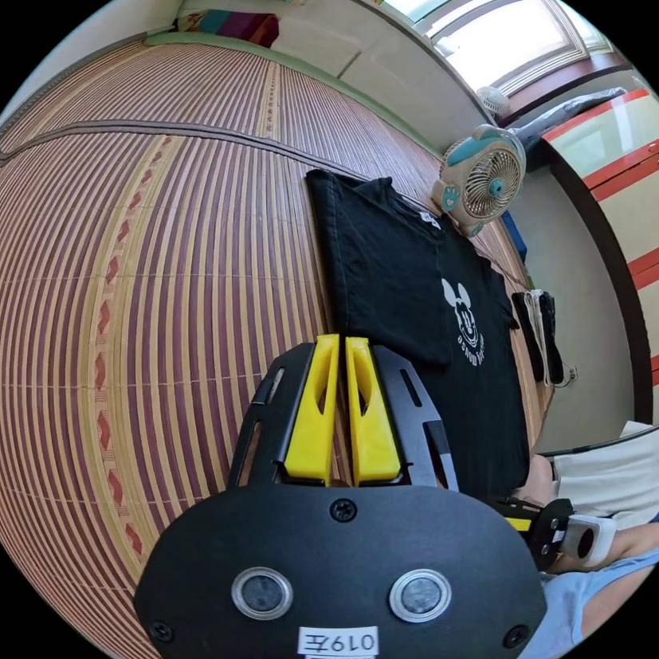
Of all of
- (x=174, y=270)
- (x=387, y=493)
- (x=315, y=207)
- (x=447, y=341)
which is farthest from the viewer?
(x=447, y=341)

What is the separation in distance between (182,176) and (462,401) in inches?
21.01

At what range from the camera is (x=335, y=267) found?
0.873ft

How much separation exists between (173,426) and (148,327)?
83 mm

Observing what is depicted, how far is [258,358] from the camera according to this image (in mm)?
194

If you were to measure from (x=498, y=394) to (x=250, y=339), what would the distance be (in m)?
0.576

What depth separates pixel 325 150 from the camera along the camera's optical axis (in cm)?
38.9

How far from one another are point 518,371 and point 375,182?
0.768 metres

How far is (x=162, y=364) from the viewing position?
15.0cm

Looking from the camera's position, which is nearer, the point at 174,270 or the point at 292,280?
the point at 174,270

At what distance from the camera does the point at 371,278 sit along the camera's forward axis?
0.300m

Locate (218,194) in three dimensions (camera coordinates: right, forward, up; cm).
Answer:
(-13.5, 22.7, 16.5)

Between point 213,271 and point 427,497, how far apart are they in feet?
0.750

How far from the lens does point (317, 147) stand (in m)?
0.380

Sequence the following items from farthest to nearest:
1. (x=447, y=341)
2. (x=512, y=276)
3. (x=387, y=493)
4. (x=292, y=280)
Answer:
(x=512, y=276)
(x=447, y=341)
(x=292, y=280)
(x=387, y=493)

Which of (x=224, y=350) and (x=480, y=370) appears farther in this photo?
(x=480, y=370)

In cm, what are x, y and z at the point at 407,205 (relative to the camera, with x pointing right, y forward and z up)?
(17.7, 45.4, 28.7)

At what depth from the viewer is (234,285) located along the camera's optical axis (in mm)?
205

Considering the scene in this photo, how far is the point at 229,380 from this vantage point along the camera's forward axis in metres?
0.175

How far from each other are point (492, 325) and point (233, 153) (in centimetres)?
71.7

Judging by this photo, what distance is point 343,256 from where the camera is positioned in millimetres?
285

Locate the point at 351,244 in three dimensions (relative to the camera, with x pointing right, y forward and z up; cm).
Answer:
(3.1, 30.3, 12.0)

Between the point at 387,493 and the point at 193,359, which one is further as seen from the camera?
the point at 193,359
